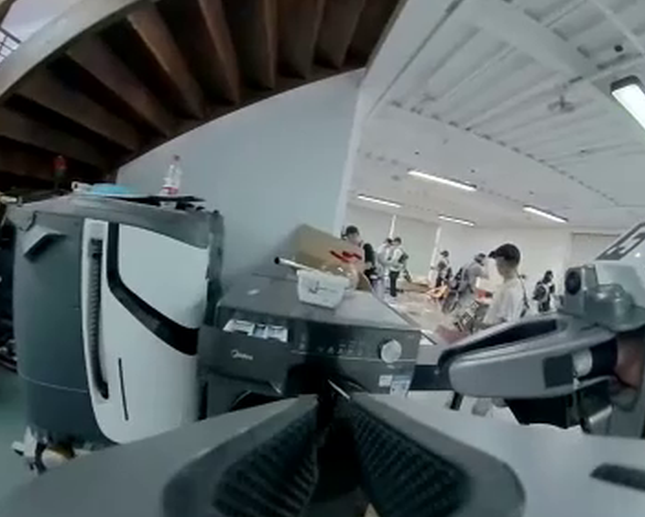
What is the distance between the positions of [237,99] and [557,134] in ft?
10.114

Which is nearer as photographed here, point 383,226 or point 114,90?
point 114,90

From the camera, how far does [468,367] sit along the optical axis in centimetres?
16.2

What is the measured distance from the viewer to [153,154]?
71.19 inches

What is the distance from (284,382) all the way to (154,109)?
1803mm

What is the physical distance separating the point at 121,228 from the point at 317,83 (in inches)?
76.94

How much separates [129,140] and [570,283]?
224.7cm

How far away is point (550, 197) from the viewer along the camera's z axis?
3.754m

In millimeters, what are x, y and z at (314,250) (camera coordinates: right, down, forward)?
(-62, -62, 2081)

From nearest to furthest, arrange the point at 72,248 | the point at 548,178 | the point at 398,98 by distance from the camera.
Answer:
the point at 72,248
the point at 398,98
the point at 548,178

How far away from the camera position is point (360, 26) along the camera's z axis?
155.6 centimetres

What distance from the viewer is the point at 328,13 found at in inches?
53.14

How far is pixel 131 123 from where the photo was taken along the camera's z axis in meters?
1.538

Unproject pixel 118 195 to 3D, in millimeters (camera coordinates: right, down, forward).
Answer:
(-708, -216, 822)

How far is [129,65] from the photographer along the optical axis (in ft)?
3.527

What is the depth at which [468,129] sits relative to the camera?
2.781 meters

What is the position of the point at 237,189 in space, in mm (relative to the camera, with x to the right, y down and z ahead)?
(-643, -517, 2001)

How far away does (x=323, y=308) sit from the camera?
858mm

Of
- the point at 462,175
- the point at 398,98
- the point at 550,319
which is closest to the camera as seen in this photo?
the point at 550,319

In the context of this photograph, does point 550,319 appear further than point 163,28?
No

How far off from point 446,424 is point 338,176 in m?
2.246

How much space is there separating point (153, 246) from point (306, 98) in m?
1.815

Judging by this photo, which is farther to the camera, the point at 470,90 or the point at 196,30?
the point at 470,90
